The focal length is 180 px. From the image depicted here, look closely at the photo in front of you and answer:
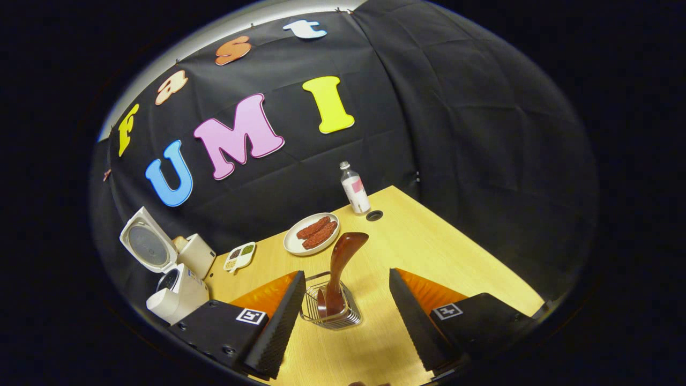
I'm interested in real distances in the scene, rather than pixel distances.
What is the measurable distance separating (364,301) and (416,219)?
261mm

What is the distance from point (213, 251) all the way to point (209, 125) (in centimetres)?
67.5

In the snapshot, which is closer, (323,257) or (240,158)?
(323,257)

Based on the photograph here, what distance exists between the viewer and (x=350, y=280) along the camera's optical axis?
320 millimetres

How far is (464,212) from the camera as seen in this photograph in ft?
2.115

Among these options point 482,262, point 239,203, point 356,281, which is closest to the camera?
point 482,262

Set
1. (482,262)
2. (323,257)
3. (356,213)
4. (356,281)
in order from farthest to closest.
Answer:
(356,213) → (323,257) → (356,281) → (482,262)

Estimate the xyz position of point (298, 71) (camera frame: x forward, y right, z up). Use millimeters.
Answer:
(535, -198, 616)

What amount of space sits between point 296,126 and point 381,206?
0.482 m

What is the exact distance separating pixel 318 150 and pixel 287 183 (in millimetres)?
200

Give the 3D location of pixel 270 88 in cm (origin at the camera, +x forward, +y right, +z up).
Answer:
(53.6, -30.9, 51.7)

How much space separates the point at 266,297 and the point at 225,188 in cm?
72.7

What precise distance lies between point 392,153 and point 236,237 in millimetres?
892

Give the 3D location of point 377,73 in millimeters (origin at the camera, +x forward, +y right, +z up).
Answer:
(607, 159, 670)

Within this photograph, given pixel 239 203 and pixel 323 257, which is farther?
pixel 239 203

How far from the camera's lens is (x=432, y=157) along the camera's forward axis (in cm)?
69.0

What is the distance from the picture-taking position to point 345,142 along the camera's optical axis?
27.33 inches

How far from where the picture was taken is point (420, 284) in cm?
10.3

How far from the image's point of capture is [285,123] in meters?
0.608

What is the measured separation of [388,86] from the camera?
642mm

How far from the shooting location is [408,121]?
70.1 centimetres

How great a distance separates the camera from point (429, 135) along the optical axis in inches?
25.57

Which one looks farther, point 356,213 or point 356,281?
point 356,213
